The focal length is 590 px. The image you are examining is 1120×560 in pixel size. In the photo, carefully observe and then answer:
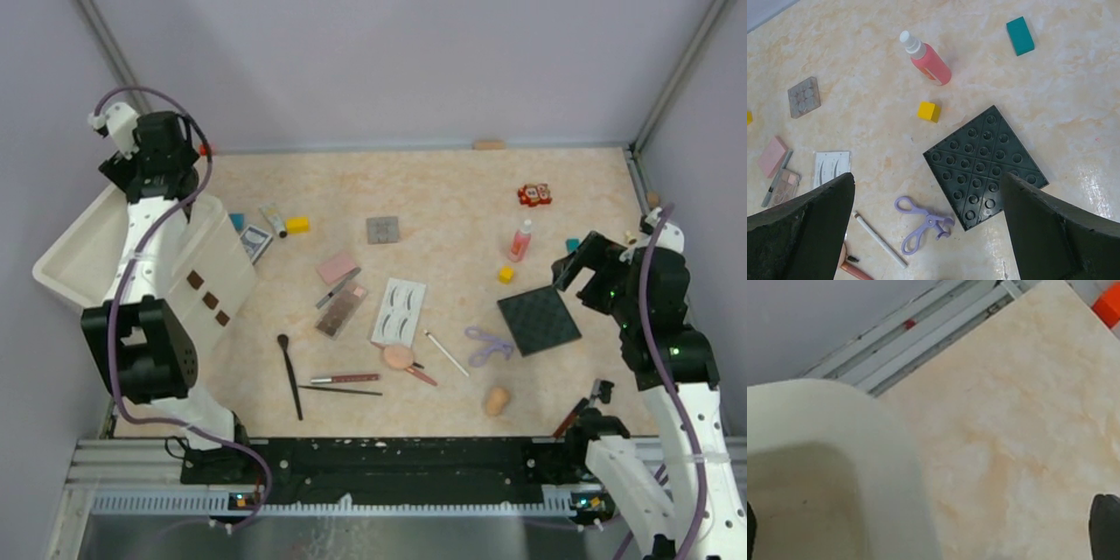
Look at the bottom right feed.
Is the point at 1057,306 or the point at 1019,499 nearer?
the point at 1019,499

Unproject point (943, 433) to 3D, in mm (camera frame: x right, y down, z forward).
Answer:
(7, 10, 429)

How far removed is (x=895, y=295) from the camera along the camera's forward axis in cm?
48.2

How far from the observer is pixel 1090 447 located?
0.446 metres

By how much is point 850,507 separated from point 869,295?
0.324m

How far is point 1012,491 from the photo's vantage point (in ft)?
1.389

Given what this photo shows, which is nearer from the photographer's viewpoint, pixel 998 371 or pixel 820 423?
pixel 820 423

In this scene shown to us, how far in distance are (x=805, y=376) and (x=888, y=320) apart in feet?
0.283

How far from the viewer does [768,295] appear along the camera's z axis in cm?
34.7

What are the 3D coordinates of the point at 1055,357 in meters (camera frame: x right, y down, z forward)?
(0.095, -0.049, 0.466)

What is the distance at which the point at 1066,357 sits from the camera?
1.533 ft

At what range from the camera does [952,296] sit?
50.7 centimetres

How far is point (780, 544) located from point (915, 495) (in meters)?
0.041

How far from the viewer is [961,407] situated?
43.8cm

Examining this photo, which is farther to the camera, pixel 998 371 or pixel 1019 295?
pixel 1019 295

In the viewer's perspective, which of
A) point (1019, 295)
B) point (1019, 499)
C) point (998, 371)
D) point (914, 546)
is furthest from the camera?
point (1019, 295)

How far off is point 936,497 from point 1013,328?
151 millimetres

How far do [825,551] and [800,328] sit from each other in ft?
0.941

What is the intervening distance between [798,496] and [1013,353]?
33.3 centimetres

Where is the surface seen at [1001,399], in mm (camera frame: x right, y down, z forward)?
(51, -15, 446)

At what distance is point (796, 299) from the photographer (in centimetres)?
37.5

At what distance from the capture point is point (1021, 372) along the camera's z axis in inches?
17.96

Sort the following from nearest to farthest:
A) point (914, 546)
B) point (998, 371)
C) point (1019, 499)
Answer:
point (914, 546) → point (1019, 499) → point (998, 371)
